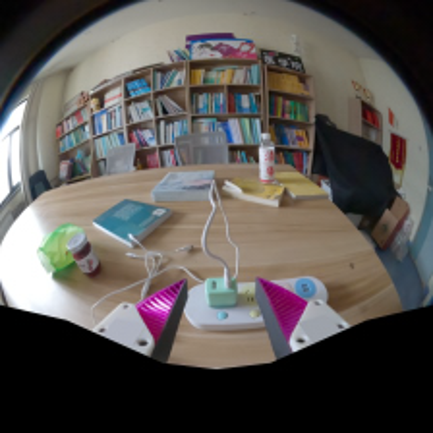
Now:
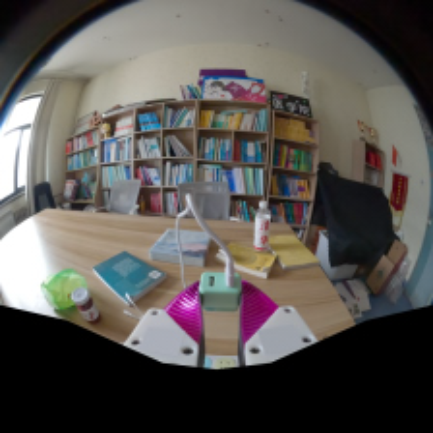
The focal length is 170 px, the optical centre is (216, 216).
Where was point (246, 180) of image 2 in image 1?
[243, 130]
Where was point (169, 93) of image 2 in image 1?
[156, 60]
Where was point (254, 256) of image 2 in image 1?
[261, 187]
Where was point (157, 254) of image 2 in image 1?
[160, 193]
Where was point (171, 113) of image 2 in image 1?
[160, 76]
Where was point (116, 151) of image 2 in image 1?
[108, 121]
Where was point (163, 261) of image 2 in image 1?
[166, 202]
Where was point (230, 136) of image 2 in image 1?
[223, 90]
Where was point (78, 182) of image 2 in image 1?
[72, 161]
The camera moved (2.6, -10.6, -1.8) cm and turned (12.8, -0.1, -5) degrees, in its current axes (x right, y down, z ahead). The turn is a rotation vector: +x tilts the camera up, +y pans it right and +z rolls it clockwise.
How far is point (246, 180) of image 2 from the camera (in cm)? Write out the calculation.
In image 1: (243, 130)
Lens distortion: too large to triangulate
Depth ~ 179.9 cm
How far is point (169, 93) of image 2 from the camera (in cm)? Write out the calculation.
In image 1: (156, 60)
Lens distortion: too large to triangulate
Depth ~ 177.3 cm
